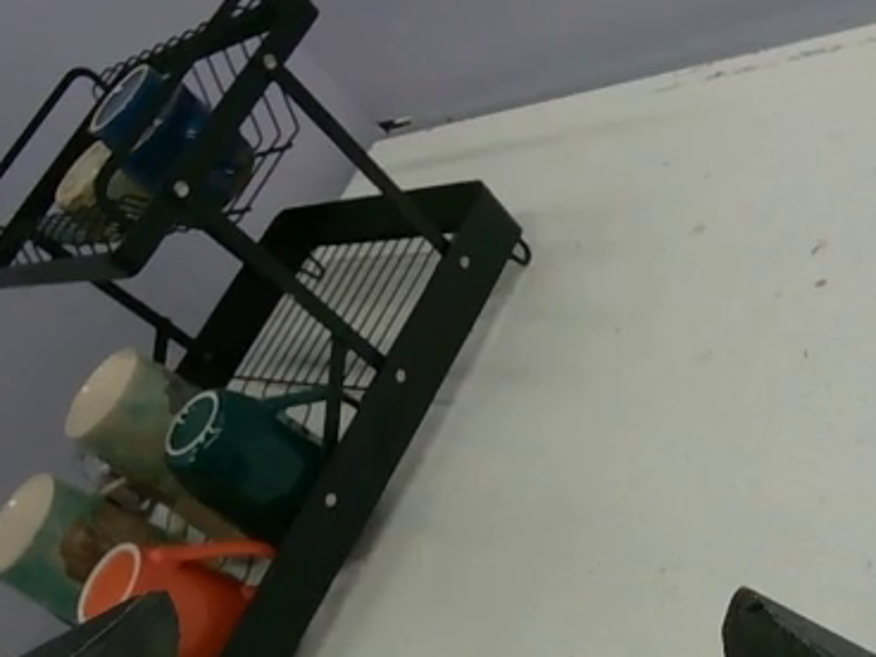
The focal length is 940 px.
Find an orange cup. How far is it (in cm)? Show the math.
Pixel: (210, 601)
Edge pixels: (108, 555), (233, 623)
Span in pixels = sqrt((233 - 108)^2 + (623 - 555)^2) = 142 px
Actual span ≈ 8.6 cm
Depth = focal length * actual span / span in pixels = 940 * 8.6 / 142 = 56.9 cm
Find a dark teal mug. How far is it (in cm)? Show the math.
Pixel: (236, 453)
Edge pixels: (164, 451), (320, 467)
Span in pixels = sqrt((320 - 164)^2 + (467 - 451)^2) = 157 px
Actual span ≈ 9.6 cm
Depth = focal length * actual span / span in pixels = 940 * 9.6 / 157 = 57.5 cm
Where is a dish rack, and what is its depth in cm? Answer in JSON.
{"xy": [358, 296], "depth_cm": 79.1}
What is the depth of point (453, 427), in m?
0.638
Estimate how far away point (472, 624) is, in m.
0.534
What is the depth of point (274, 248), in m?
0.852
